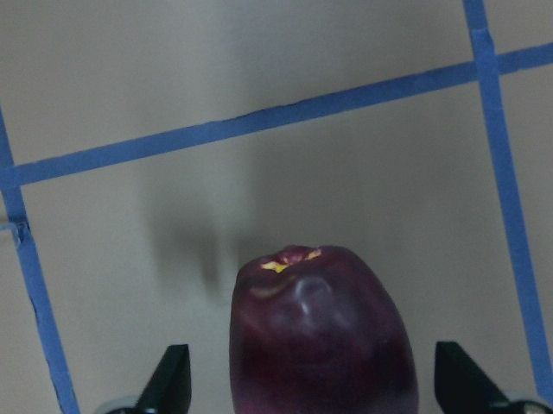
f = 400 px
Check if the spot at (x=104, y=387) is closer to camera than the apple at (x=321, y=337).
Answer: No
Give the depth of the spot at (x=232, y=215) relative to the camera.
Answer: About 19.3 cm
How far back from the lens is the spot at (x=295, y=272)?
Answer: About 16.2 cm
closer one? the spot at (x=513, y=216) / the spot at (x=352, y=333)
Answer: The spot at (x=352, y=333)
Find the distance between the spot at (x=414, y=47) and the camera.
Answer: About 18.8 cm
